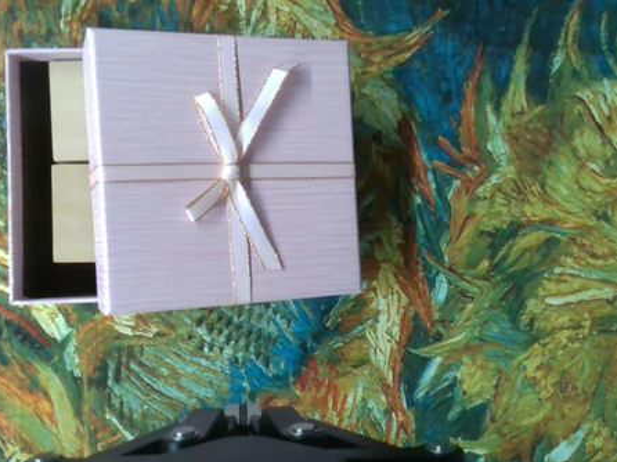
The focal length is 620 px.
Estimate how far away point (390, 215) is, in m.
0.426
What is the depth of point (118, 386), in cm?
42.1
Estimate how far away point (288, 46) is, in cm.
35.8
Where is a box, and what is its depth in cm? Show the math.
Position in the image: (181, 249)
Edge pixels: (186, 33), (186, 307)
Size in the image = 307 - 33 = 274 px
Actual size ≈ 14.8 cm
Depth = focal length × actual size / size in the image = 620 × 14.8 / 274 = 33.5 cm
